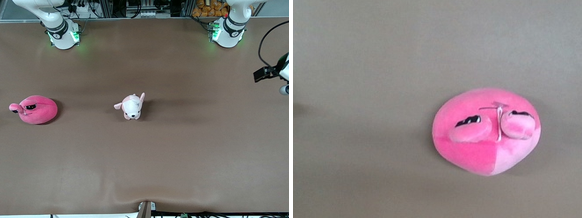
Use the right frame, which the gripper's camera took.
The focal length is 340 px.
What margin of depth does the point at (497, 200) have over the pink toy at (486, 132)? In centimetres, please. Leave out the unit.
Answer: 19.1
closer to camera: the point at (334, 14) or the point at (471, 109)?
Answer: point at (471, 109)
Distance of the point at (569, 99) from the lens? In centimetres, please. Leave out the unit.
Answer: 64.5
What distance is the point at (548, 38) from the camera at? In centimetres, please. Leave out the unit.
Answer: 64.2
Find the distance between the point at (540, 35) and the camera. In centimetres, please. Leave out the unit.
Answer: 64.4
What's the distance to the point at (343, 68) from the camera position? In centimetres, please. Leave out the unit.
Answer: 70.2
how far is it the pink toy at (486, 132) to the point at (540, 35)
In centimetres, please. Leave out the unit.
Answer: 26.3
